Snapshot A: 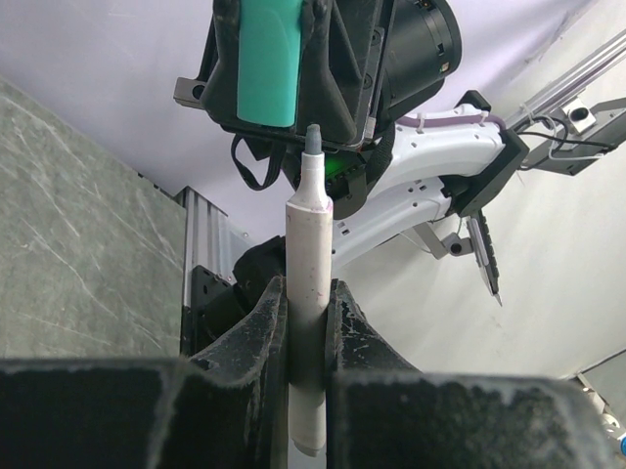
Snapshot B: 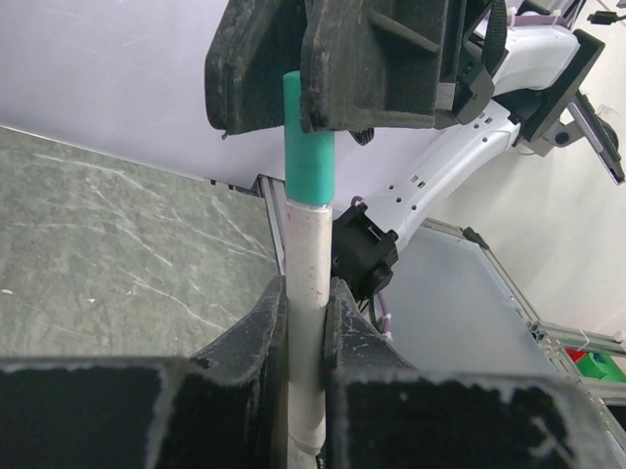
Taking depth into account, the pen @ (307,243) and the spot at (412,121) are 1.9 inches apart.
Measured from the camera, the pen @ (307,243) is 4.2 inches away.
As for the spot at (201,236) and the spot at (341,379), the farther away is the spot at (201,236).
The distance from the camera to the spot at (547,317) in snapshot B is 70.3 inches.
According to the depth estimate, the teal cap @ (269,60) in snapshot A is 3.4 inches from the camera.
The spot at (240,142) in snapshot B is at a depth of 27.1 inches.
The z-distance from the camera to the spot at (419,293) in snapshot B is 27.2 inches.
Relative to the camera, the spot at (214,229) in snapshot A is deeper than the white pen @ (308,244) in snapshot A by 24.3 inches.
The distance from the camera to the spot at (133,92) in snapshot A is 24.6 inches.
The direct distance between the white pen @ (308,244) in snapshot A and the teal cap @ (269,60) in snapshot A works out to 1.7 inches.
